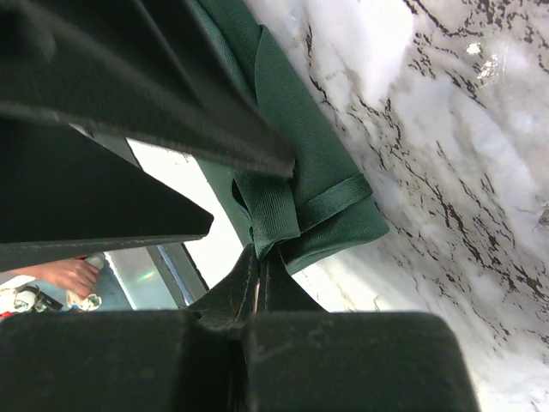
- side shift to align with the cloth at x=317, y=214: right 0.020m
